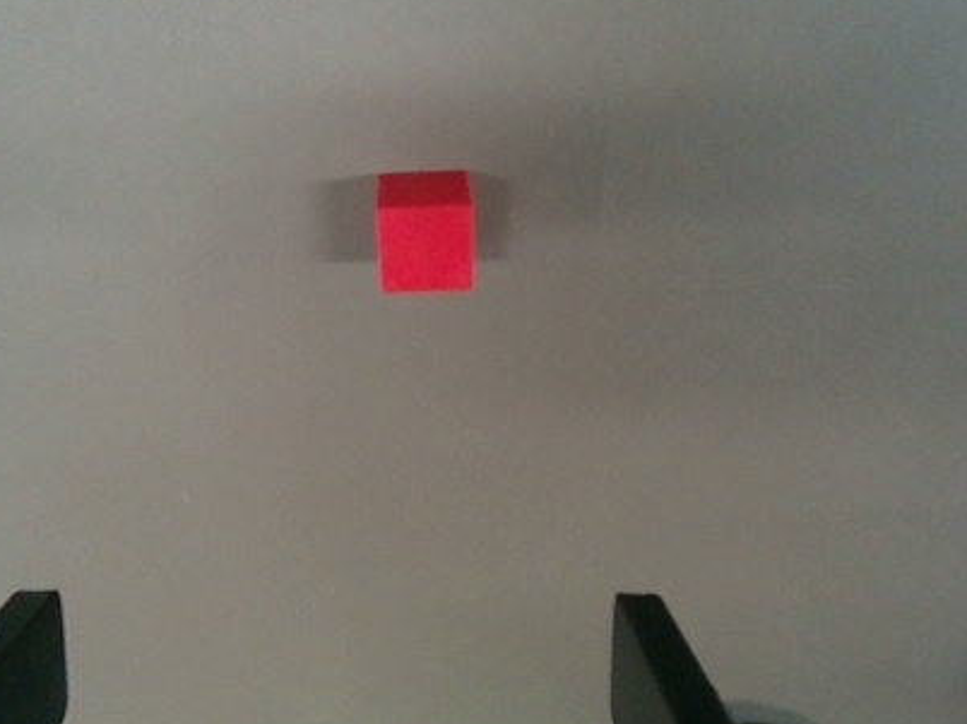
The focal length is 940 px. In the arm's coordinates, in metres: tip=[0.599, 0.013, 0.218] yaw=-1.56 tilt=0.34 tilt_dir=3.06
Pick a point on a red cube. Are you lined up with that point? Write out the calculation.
Red cube: at (426, 224)
Going straight down, the gripper lands at: (385, 250)
Offset right in the image ~ 0.015 m
Offset up in the image ~ 0.010 m
Image right, in the arm's axes = (cos(yaw), sin(yaw)) = (cos(-1.56), sin(-1.56)) = (0.011, -1.000)
Image up, in the arm's axes = (-sin(yaw), cos(yaw)) = (1.000, 0.011)
Move = offset right * image right + offset up * image up = 0.015 * (0.011, -1.000) + 0.010 * (1.000, 0.011) = (0.010, -0.015) m
Goal = tip + move = (0.599, 0.013) + (0.010, -0.015) = (0.609, -0.002) m
Distance to move = sqrt(0.010**2 + (-0.015)**2) = 0.018 m
Lined up (within 0.02 m)? 0.018 < 0.02, so yes
